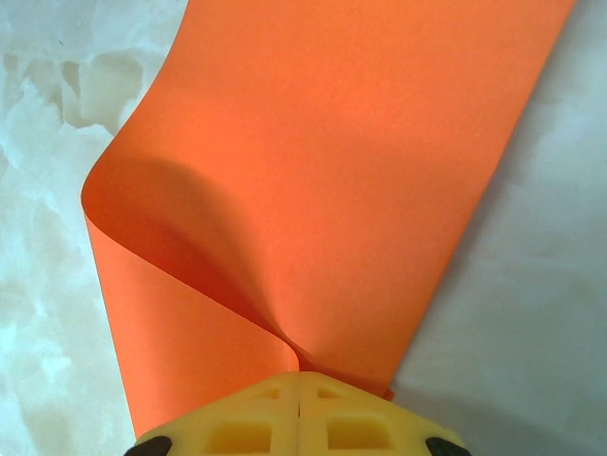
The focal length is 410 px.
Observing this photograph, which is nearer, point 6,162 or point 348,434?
point 348,434

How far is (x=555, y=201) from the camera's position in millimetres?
74

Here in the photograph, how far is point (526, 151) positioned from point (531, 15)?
2.5 centimetres

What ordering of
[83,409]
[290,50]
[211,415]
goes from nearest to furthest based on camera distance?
1. [211,415]
2. [290,50]
3. [83,409]

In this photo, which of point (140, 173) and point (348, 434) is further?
point (140, 173)

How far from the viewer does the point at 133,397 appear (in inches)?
4.35

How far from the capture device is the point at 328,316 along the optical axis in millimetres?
88

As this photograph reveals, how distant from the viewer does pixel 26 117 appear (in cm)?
14.4

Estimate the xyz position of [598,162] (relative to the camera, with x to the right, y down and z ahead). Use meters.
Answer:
(0.052, -0.011, 0.071)

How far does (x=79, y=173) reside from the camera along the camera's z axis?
5.13 inches

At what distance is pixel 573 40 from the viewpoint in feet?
0.24

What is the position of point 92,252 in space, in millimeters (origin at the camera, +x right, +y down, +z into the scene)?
(-67, 8, 127)

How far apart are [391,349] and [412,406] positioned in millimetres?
13

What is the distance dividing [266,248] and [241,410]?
1.45 inches

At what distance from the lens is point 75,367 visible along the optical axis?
0.13 m

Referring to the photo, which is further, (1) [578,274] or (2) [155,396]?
(2) [155,396]

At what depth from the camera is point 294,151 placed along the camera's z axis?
94 millimetres

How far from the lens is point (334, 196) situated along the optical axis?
89 millimetres

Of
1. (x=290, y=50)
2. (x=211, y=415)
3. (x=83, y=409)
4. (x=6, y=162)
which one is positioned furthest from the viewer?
(x=6, y=162)

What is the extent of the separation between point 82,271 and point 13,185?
4.9 centimetres

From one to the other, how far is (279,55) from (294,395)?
76 mm

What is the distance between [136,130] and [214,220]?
3.8 centimetres

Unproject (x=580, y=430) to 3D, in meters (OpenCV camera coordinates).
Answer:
(0.049, 0.036, 0.070)
